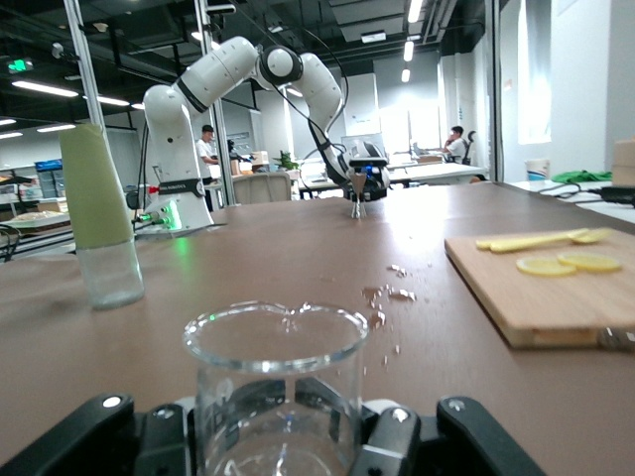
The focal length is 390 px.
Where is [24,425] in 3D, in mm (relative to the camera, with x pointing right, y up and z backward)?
(-205, -129, -265)

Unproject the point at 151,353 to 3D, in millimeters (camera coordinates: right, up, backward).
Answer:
(-157, -106, -356)

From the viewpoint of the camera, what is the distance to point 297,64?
3.478 ft

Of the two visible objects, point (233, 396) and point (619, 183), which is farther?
point (619, 183)

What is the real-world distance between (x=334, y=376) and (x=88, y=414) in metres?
0.07

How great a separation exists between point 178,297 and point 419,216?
24.23 inches

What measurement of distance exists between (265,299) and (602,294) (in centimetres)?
34.4

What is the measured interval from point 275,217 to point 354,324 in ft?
3.47

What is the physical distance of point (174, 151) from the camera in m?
1.04

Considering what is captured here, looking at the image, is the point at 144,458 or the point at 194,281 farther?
the point at 194,281

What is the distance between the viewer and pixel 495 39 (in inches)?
55.22

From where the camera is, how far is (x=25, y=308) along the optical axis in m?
0.53

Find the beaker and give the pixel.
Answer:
(274,372)

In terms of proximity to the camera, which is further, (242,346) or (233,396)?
(242,346)

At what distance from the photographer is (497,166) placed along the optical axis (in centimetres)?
153.6

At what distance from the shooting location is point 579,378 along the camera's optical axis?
252mm

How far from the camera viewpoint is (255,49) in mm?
1070

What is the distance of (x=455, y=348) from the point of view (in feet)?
1.01
